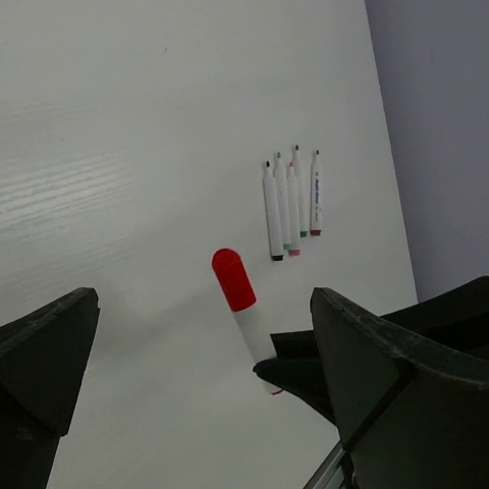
<question>Is the bright red cap at column 228, row 267 positioned less than 9 mm from the arm's fingertips? Reply YES or NO.</question>
<answer>NO</answer>
